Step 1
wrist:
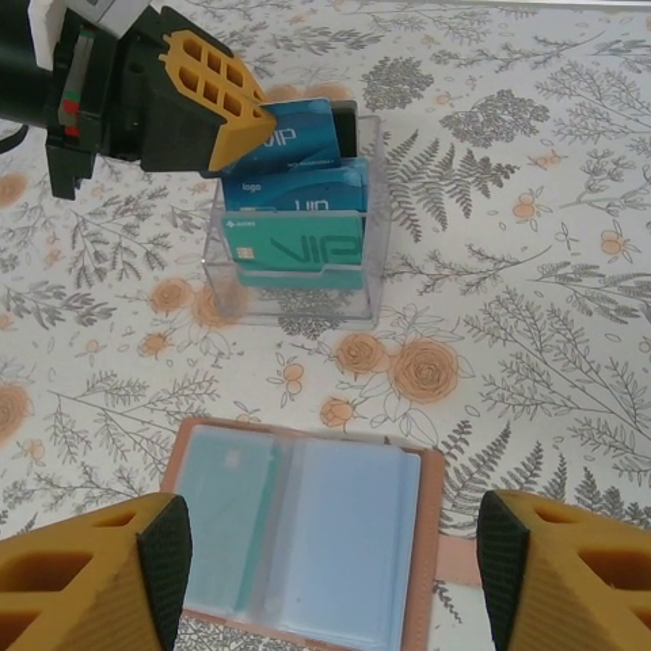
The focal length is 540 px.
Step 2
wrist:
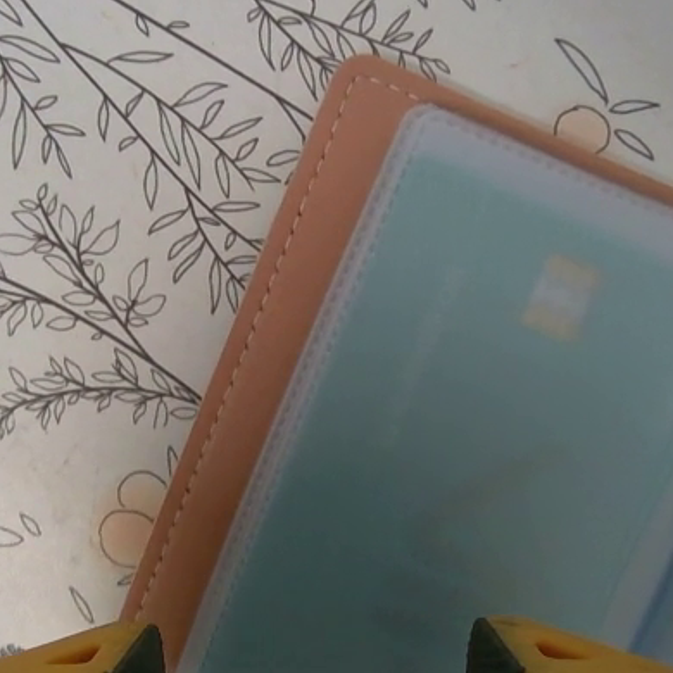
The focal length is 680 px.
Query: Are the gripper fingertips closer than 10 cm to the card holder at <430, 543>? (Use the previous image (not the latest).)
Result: no
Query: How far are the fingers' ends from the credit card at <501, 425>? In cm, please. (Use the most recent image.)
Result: 4.1 cm
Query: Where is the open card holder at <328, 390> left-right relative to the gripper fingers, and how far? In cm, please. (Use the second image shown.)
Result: right: 0.2 cm
